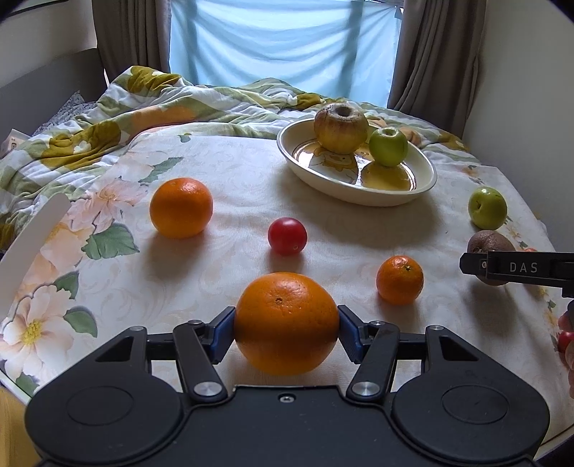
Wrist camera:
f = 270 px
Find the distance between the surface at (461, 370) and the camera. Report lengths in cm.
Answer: The camera is 6.0cm from the surface at (461, 370).
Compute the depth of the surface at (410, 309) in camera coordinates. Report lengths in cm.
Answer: Approximately 19.0cm.
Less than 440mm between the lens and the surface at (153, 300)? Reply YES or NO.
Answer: YES
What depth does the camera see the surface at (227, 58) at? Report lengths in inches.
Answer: 48.5in.
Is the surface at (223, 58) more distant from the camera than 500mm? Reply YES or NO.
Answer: YES
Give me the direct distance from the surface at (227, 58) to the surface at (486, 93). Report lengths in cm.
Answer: Around 140.8cm, point to point.
